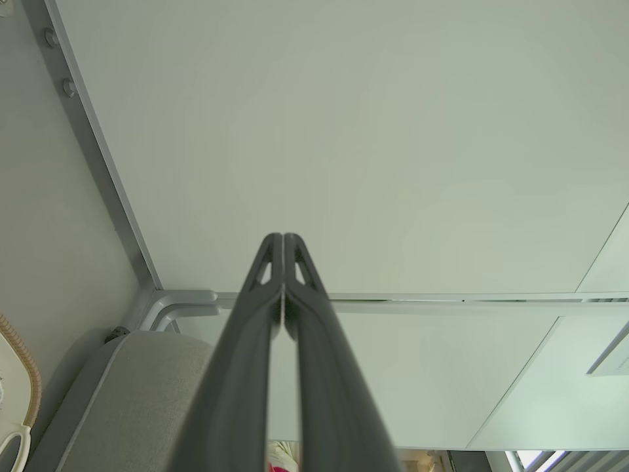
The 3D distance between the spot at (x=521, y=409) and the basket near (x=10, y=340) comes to 143.6 cm.
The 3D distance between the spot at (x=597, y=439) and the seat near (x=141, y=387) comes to 165.2 cm.
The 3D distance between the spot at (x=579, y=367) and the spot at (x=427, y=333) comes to 49.3 cm.
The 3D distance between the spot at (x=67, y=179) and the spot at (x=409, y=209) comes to 72.4 cm.
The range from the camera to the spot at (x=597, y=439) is 130.1 cm.
